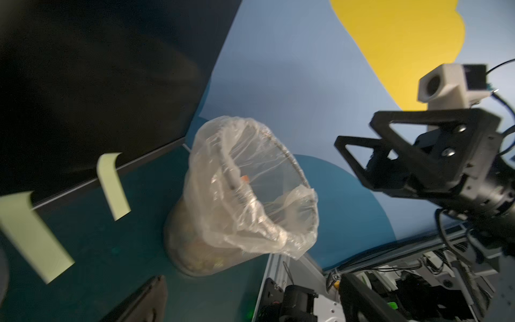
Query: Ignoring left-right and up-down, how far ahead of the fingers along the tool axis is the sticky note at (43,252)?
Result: The axial distance from the jaws to the sticky note at (43,252) is 3.9 centimeters.
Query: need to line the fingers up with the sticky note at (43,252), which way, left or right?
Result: In this image, the sticky note at (43,252) sits on the gripper's left.
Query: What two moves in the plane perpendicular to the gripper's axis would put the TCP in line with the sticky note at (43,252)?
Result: The in-plane displacement from the gripper axis to the sticky note at (43,252) amounts to 17.0 centimeters left and 3.1 centimeters down.
